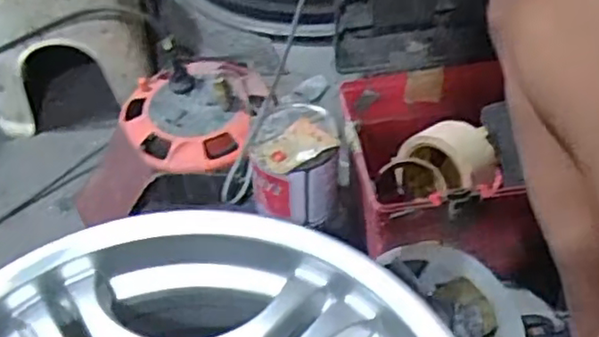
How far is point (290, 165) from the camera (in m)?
0.71
